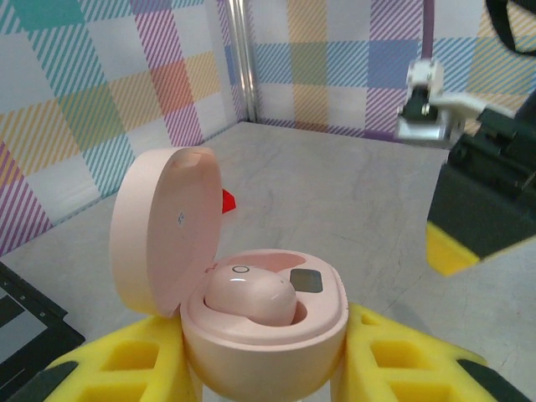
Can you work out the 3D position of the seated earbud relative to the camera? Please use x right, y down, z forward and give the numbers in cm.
[-0.2, 1.9, 6.9]
